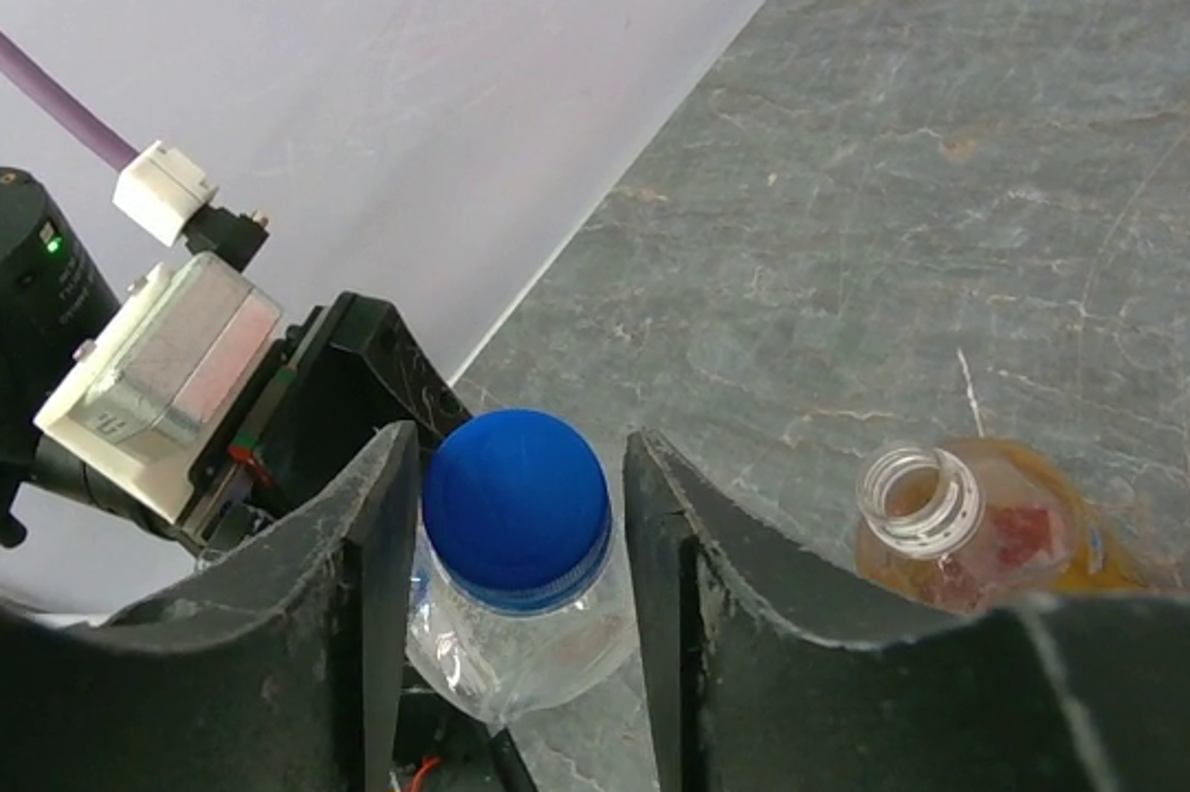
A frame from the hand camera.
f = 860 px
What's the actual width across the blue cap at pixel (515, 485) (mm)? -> Approx. 28 mm.
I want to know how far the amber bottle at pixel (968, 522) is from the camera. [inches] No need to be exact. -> Approx. 9 in.
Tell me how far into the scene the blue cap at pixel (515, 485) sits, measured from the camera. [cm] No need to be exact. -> Approx. 13 cm.
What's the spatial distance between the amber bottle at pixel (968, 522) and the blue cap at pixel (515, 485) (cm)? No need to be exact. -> Approx. 16 cm.
